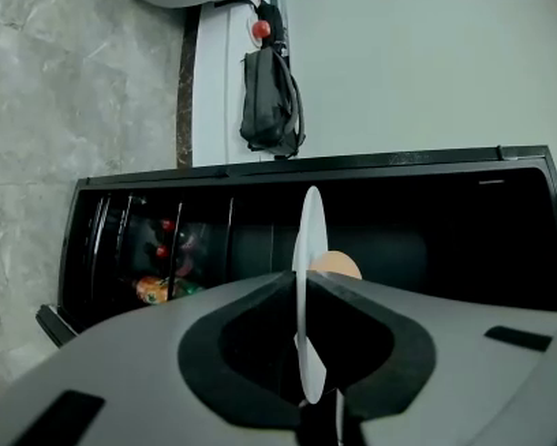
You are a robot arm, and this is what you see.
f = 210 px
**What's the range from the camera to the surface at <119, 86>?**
53.6 cm

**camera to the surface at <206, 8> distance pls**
65.1 cm

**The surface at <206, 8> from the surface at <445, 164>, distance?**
121.0 cm

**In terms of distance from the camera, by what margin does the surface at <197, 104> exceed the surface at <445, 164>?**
57.3 cm

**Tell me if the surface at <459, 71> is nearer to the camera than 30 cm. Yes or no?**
no

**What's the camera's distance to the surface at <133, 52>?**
53.1 cm

